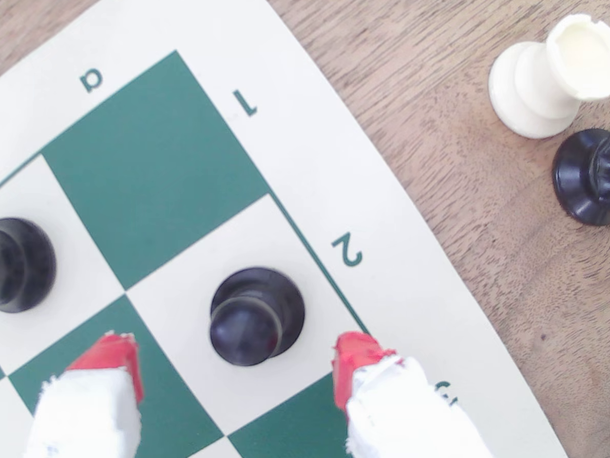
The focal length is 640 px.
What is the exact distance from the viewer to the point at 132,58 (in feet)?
0.423

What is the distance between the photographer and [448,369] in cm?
12.7

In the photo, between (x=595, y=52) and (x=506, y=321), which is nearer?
(x=595, y=52)

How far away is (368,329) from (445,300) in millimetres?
17

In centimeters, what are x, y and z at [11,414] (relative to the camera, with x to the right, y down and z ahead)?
(-6.8, 4.4, 12.9)

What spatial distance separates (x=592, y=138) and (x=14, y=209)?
5.00 inches

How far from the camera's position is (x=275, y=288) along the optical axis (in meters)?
0.120

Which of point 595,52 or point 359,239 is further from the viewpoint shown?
point 359,239

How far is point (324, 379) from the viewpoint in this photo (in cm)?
12.7

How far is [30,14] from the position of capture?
0.429 feet

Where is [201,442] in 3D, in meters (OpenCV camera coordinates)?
(-0.022, 0.046, 0.128)

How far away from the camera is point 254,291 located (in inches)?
4.53

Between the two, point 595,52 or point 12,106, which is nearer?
point 595,52

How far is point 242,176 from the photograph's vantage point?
0.128 meters

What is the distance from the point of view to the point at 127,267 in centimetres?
12.8

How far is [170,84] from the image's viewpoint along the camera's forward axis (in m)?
0.129

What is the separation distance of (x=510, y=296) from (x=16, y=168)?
11.2cm

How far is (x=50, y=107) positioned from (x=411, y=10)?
0.082m

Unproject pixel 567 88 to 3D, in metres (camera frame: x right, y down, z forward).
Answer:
(0.046, -0.024, 0.098)

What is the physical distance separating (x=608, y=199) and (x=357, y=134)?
0.175 feet

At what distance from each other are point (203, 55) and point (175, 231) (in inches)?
1.48
